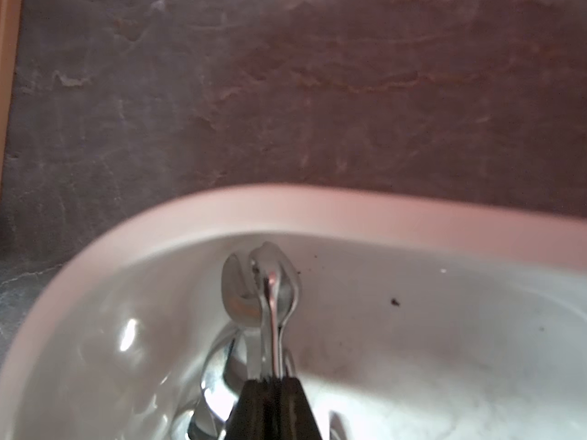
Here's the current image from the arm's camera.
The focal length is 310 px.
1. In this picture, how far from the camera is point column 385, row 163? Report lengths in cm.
10.3 centimeters
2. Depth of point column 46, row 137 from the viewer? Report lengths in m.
0.115 meters
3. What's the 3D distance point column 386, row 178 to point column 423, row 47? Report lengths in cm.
3.9 centimeters
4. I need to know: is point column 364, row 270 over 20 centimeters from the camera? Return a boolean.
False
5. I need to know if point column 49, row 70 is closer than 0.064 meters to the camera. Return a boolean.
False
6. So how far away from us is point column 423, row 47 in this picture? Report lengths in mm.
100 millimeters
